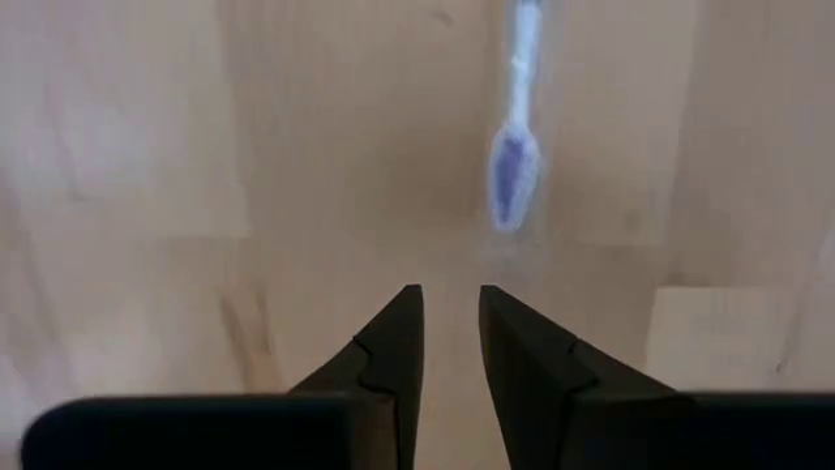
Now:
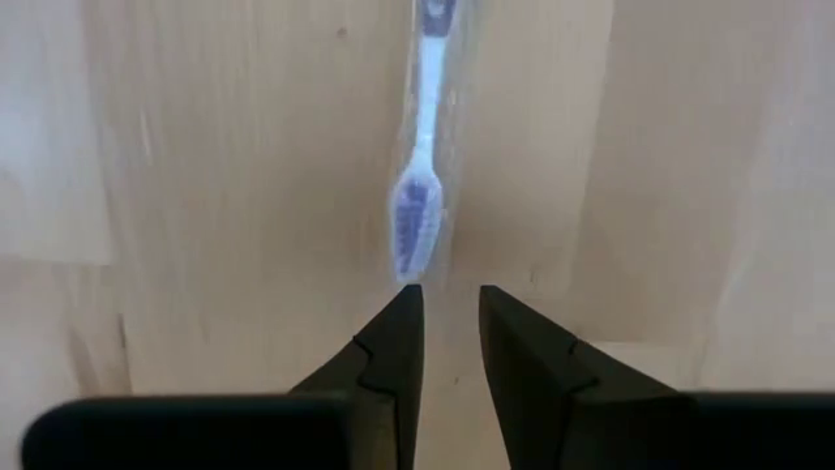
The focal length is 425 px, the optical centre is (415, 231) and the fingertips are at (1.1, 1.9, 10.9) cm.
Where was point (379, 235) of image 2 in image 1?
[480, 188]
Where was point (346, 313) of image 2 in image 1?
[452, 266]
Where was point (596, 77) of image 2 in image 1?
[687, 26]
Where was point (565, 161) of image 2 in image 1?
[656, 111]
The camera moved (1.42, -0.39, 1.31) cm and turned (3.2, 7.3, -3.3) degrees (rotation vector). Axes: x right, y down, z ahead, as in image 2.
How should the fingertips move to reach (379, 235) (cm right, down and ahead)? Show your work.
In image 1: (480, 188)
Lens distortion: small
Without the rotation = (480, 188) rotated by (-3.2, -7.3, 3.3) degrees = (427, 214)
Disparity in x = 427 - 379 = 48 px
Pixels from centre = 427 - 415 = 12 px
Depth = (focal length * move right - pixels from centre * move ahead) / disparity = (425 * 1.42 - 12 * 1.31) / 48 = (603.5 - 15.72) / 48 = 587.78 / 48 = 12.2 cm
Right of the camera = (x - centre x) * depth / focal length = (379 - 415) * 12.2 / 425 = -1.0 cm
Down from the camera = (y - centre y) * depth / focal length = (235 - 231) * 12.2 / 425 = 0.1 cm
Offset = (right, down, depth) - fingertips = (-1.0, 0.1, 12.2) - (1.1, 1.9, 10.9) = (-2.1, -1.8, 1.3) cm
Would the fingertips close on that exact spot? no
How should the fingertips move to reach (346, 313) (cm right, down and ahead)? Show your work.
In image 1: (452, 266)
Lens distortion: small
Without the rotation = (452, 266) rotated by (-3.2, -7.3, 3.3) degrees = (395, 290)
Disparity in x = 395 - 346 = 49 px
Pixels from centre = 395 - 415 = -20 px
Depth = (focal length * move right - pixels from centre * move ahead) / disparity = (425 * 1.42 - (-20) * 1.31) / 49 = (603.5 - (-26.2)) / 49 = 629.7 / 49 = 12.9 cm
Right of the camera = (x - centre x) * depth / focal length = (346 - 415) * 12.9 / 425 = -2.1 cm
Down from the camera = (y - centre y) * depth / focal length = (313 - 231) * 12.9 / 425 = 2.5 cm
Offset = (right, down, depth) - fingertips = (-2.1, 2.5, 12.9) - (1.1, 1.9, 10.9) = (-3.2, 0.6, 2.0) cm
Would the fingertips close on that exact spot? no
